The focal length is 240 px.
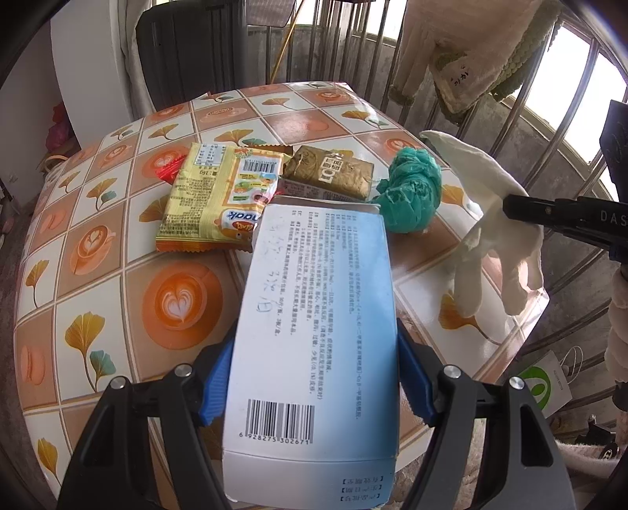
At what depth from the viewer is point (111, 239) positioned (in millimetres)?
176

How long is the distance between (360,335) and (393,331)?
0.016m

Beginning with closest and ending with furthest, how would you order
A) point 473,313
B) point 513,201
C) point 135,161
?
point 513,201 → point 473,313 → point 135,161

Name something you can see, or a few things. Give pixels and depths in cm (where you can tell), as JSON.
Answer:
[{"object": "yellow snack packet", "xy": [220, 200], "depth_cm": 17.0}, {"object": "tiled table", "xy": [118, 275], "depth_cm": 15.8}, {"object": "gold packet", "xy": [334, 177], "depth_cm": 19.6}, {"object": "black chair", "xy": [188, 51]}, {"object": "crumpled green plastic bag", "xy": [412, 192], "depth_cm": 16.9}]

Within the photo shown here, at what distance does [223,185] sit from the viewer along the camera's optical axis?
0.176 metres

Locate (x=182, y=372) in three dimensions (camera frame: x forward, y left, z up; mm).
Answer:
(70, 46, -39)

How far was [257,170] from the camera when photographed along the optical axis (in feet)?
0.613

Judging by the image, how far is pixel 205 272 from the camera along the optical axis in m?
0.169

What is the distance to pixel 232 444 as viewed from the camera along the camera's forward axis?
68 millimetres

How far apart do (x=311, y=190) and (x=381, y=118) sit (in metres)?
0.255

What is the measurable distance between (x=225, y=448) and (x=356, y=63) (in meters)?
1.552

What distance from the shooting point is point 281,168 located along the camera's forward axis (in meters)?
0.193

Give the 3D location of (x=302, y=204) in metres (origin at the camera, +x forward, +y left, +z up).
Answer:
(0.145, 0.007, 0.036)

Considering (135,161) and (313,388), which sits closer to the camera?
(313,388)

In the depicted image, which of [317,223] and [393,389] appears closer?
[393,389]

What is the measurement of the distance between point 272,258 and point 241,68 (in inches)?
44.69

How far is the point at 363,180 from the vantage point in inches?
7.83

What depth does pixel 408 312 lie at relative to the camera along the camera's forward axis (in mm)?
165
